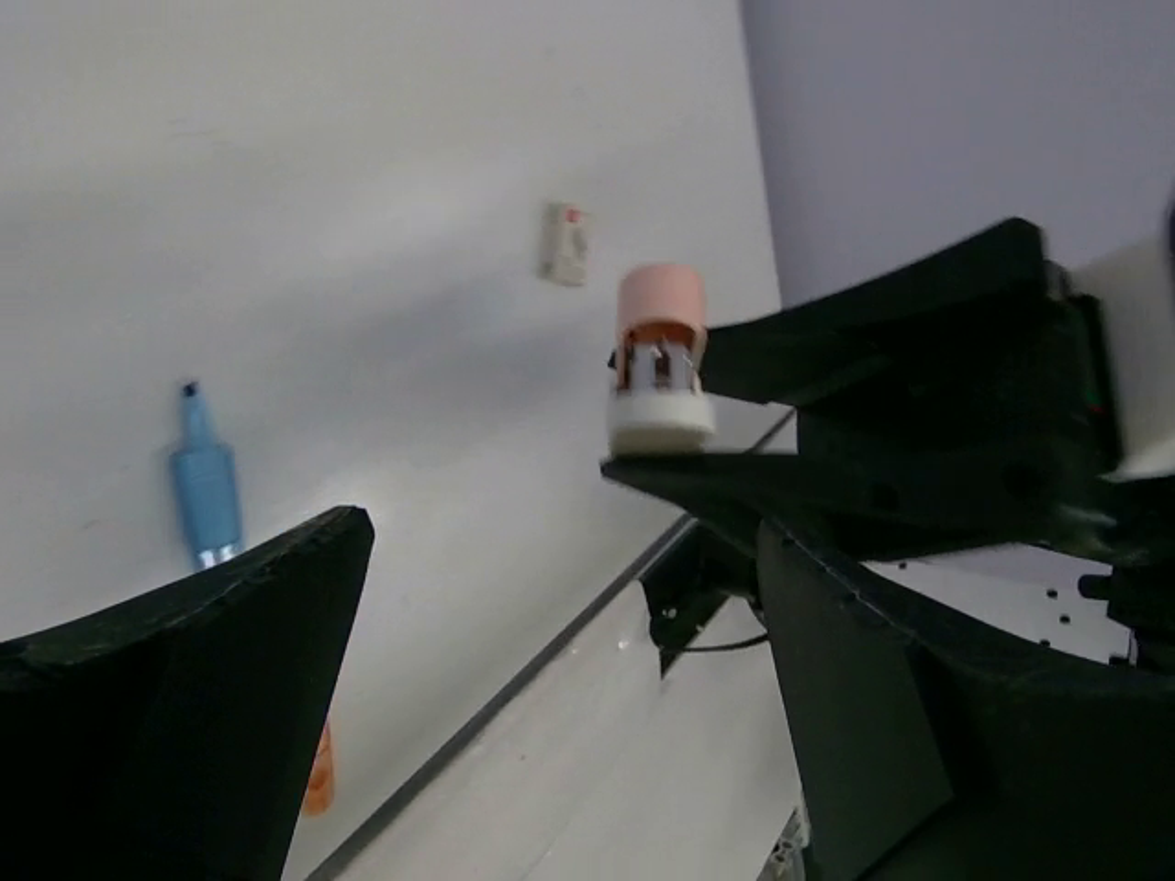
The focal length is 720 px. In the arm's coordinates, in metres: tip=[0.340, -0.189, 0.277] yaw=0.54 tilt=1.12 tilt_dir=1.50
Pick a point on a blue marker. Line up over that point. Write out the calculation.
Blue marker: pixel (202, 467)
Going straight down, the gripper lands at: (127, 459)
Error right in the picture ≈ 0.029 m
Error up in the picture ≈ -0.004 m
Picture right, in the arm's axes = (cos(yaw), sin(yaw)) = (cos(0.54), sin(0.54)) = (0.858, 0.514)
Picture up, in the arm's axes = (-sin(yaw), cos(yaw)) = (-0.514, 0.858)
Move = error right · picture right + error up · picture up = 0.029 · (0.858, 0.514) + (-0.004) · (-0.514, 0.858) = (0.027, 0.011) m
Target = tip + move = (0.340, -0.189) + (0.027, 0.011) = (0.367, -0.178) m
Distance to move = √(0.027² + 0.011²) = 0.029 m
Lined up to begin with (within 0.02 m)? 0.029 ≥ 0.02, so no
